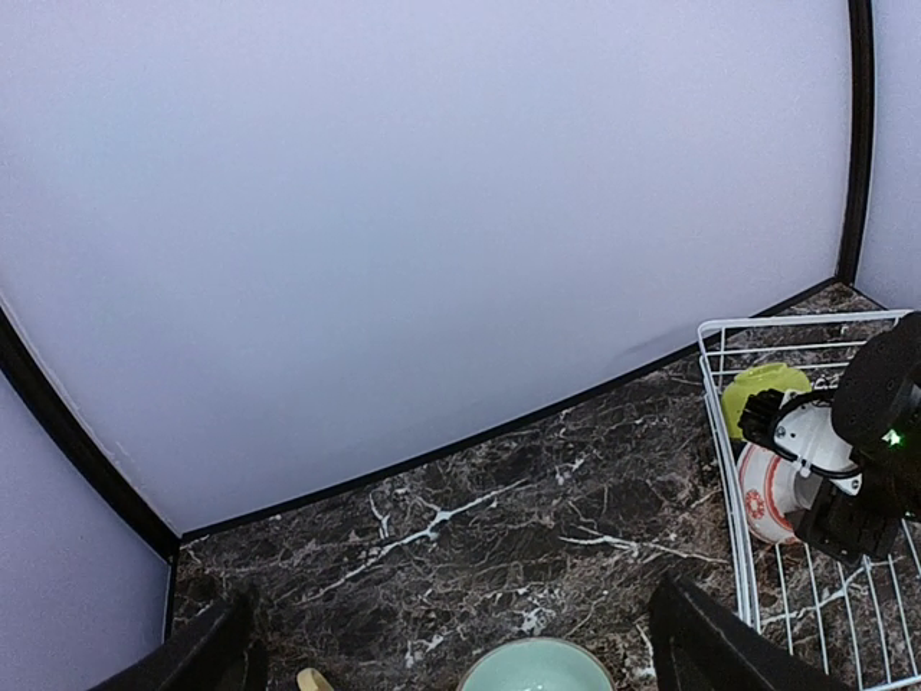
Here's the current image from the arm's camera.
in-hand camera vertical offset from the tool axis to the small bowl at (533, 662) ... Down 26 cm
the small bowl at (533, 662) along-axis offset from fingertips ... 13 cm
L/R of the small bowl at (533, 662) w.r.t. gripper ... Right
